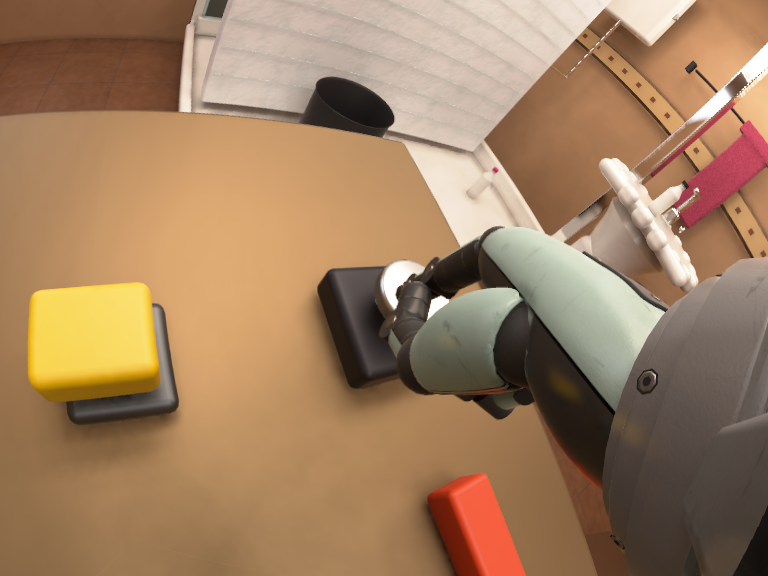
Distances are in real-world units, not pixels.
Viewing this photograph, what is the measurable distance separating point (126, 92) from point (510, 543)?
6.830 feet

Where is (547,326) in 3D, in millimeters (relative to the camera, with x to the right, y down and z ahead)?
(35, 8, 73)

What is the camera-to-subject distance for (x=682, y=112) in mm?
1502

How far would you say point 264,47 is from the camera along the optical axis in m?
1.122

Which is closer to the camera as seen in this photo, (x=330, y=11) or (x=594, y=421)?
(x=594, y=421)

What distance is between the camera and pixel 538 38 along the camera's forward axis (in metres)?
1.438

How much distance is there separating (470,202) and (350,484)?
5.918 feet

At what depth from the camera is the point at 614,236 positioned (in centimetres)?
131.3

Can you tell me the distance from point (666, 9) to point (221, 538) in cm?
266.2

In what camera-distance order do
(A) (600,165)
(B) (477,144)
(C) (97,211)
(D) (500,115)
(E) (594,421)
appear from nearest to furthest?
(E) (594,421) < (C) (97,211) < (A) (600,165) < (D) (500,115) < (B) (477,144)

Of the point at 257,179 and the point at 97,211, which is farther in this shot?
the point at 257,179

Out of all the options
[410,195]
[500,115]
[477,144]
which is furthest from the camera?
[477,144]

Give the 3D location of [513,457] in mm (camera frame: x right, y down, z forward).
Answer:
(133, 174, 337)

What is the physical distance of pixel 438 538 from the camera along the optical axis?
25.5cm

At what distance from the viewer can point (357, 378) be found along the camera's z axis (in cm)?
27.5

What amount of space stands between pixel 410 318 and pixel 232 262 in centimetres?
20.3

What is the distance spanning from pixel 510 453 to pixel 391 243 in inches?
10.20

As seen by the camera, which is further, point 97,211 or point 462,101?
point 462,101

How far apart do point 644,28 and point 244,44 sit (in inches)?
83.64

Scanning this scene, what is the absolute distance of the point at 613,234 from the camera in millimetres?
1318

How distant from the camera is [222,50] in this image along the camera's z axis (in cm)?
106.0

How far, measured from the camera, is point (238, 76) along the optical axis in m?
1.188

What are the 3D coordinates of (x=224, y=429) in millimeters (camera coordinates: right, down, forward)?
(-109, 97, 225)
